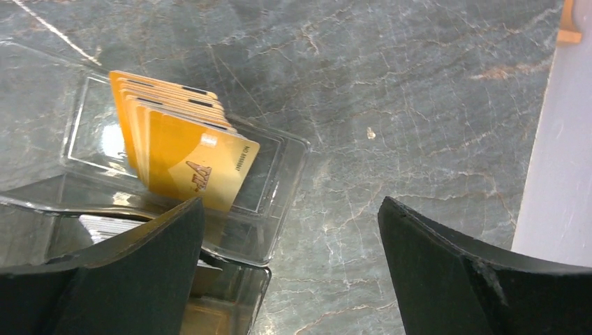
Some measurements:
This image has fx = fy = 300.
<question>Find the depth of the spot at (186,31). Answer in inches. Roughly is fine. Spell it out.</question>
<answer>eight inches</answer>
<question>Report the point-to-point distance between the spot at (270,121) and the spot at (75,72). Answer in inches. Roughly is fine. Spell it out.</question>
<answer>five inches</answer>
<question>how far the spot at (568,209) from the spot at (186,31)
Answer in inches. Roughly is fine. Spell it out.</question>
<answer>fourteen inches</answer>
